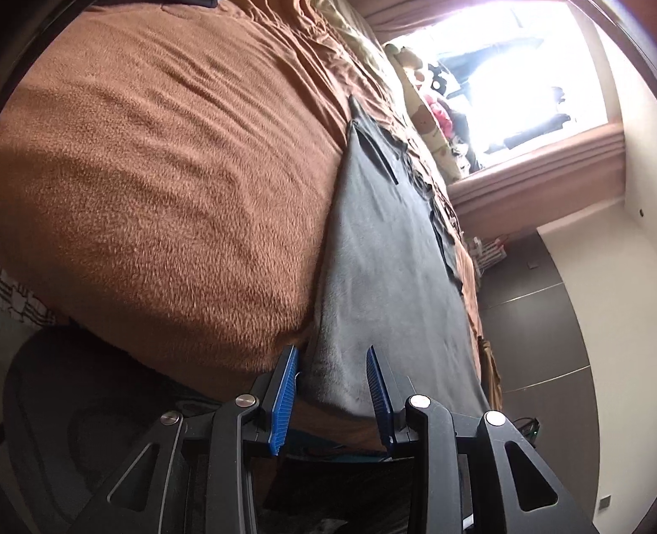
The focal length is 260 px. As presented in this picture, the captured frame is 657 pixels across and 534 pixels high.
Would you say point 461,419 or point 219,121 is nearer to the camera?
point 461,419

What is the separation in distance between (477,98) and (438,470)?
245.6 cm

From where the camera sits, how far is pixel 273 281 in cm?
13.5

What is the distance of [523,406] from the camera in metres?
1.12

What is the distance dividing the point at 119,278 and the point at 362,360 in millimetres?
148

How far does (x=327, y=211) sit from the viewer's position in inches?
8.57

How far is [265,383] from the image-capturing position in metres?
0.09

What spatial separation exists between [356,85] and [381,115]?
4.56 inches

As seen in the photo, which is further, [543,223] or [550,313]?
[543,223]

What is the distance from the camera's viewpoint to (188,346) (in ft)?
0.32

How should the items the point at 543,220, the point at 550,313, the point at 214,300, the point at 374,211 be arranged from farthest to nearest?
1. the point at 543,220
2. the point at 550,313
3. the point at 374,211
4. the point at 214,300

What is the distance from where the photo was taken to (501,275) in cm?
183.3

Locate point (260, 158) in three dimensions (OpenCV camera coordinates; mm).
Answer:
(-46, -74, 161)

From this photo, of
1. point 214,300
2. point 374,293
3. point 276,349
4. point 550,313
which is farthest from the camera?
point 550,313

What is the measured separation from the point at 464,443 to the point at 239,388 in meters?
0.11

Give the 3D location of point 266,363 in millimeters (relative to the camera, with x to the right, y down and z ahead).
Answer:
(-31, 48, 120)

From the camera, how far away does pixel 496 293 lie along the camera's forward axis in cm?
178.0

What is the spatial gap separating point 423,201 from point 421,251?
0.31 meters

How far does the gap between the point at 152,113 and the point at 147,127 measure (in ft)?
0.04

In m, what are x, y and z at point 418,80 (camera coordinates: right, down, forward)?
(0.581, -1.234, 1.291)

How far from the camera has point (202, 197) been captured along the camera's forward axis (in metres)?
0.12

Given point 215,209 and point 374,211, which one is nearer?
point 215,209

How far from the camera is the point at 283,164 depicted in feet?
0.60
